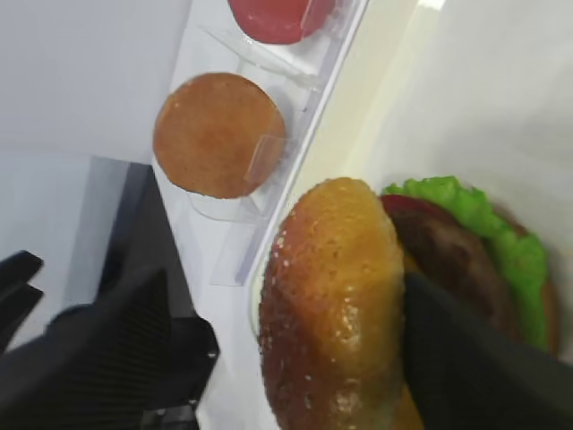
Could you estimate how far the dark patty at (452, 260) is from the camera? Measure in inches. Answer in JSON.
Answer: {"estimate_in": 5.9}
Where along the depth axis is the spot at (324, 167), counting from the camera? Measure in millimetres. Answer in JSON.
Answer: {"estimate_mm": 276}
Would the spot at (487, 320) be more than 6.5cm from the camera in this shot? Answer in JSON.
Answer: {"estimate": true}
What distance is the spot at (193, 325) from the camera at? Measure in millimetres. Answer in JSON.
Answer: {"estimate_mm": 462}
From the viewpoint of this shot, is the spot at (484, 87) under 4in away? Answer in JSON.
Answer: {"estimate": false}
